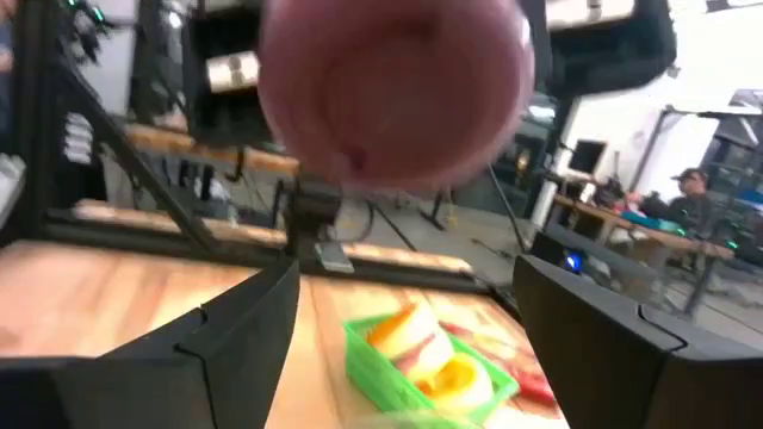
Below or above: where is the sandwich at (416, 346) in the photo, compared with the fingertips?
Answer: below
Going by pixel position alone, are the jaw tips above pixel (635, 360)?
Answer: yes
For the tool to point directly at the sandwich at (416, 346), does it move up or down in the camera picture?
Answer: down
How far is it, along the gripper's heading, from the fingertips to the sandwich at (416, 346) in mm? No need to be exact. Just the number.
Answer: 207
